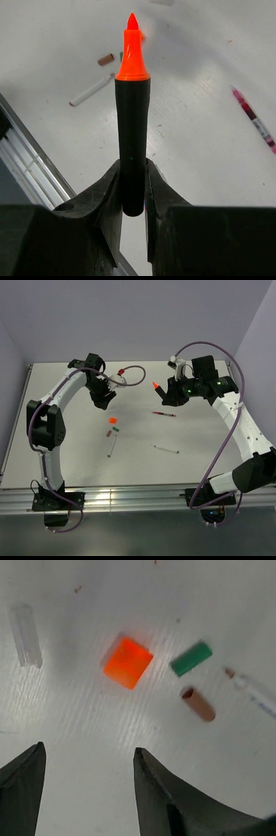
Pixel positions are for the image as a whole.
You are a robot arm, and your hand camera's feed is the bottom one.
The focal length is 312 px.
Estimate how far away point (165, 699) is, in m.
0.252
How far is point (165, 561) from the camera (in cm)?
21.0
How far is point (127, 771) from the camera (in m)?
0.279
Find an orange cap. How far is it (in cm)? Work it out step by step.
Position in the image: (127, 661)
Edges: (115, 681), (139, 644)
Span in the image = sqrt((139 - 115)^2 + (681 - 644)^2) = 44 px
True span: about 3.3 cm
Distance = focal length * true span / span in the image = 312 * 3.3 / 44 = 23.4 cm
